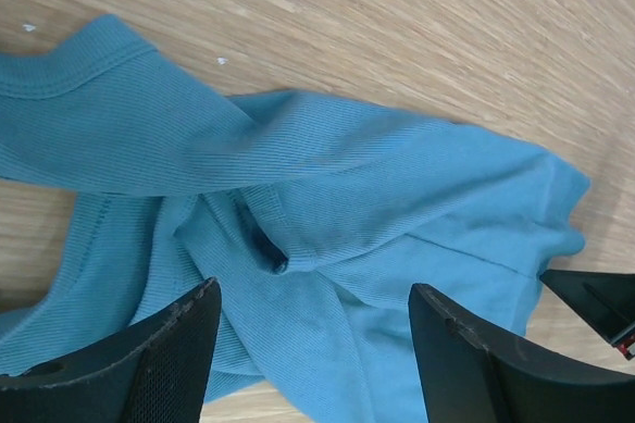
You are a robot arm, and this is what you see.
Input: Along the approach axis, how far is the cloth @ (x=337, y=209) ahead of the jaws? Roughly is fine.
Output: Something like 10 centimetres.
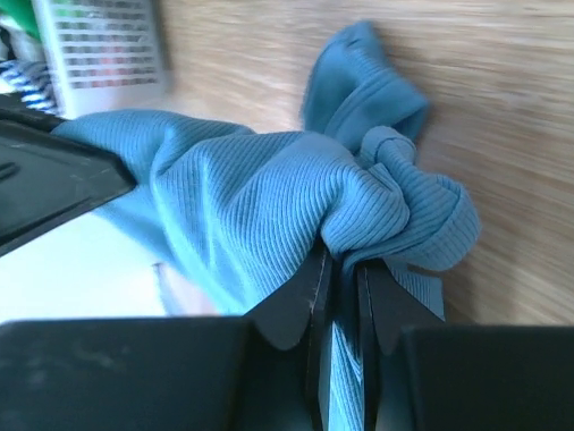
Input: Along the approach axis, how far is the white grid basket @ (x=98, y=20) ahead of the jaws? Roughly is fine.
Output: Something like 31 centimetres.
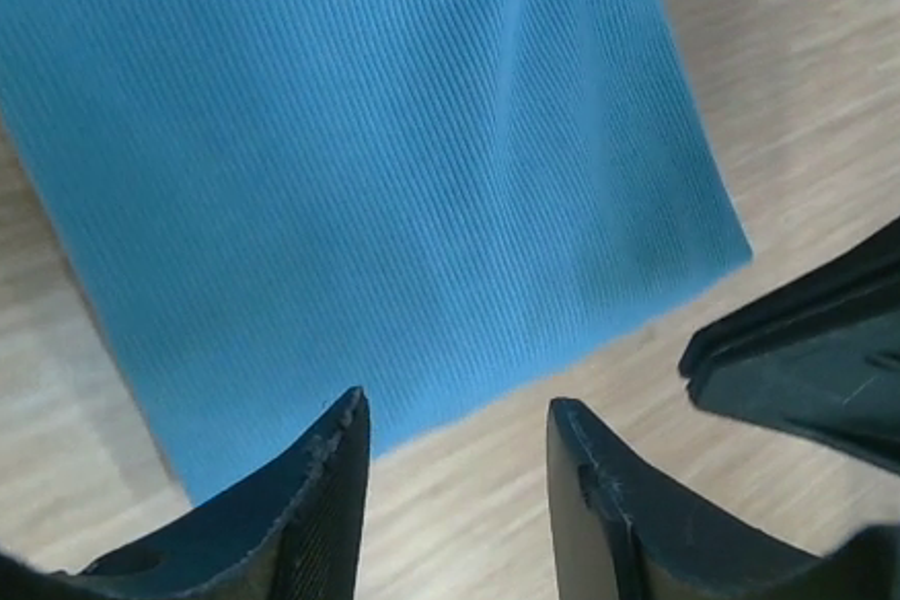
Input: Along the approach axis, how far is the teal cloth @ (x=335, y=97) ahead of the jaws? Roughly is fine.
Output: Something like 6 centimetres.
